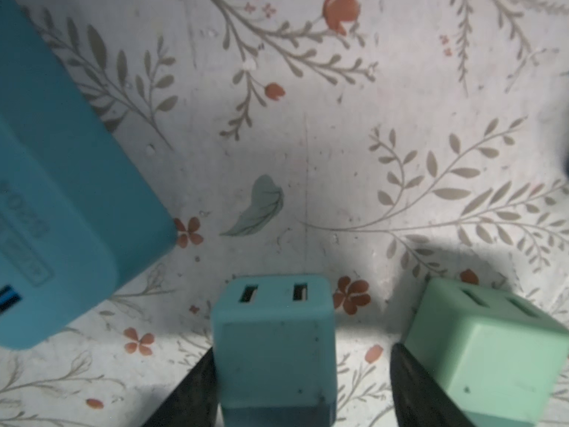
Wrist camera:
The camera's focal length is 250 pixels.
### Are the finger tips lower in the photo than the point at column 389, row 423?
no

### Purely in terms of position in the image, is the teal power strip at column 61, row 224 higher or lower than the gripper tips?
higher

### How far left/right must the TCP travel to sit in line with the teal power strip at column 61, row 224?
left by 2.4 in

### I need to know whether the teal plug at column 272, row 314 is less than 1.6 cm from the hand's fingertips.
no

